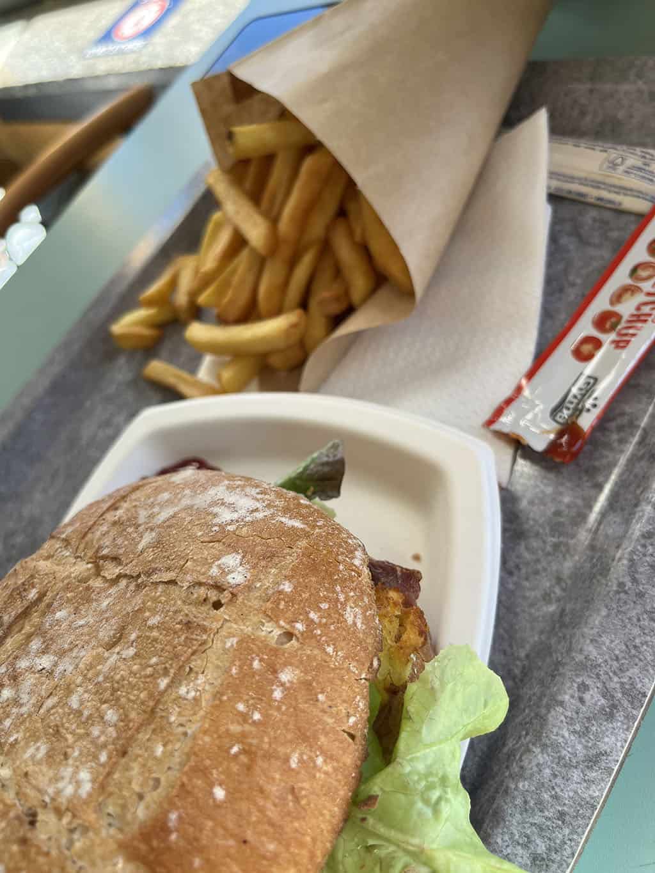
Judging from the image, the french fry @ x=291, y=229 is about 2.5 inches long.
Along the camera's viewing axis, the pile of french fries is 12.8 inches out.
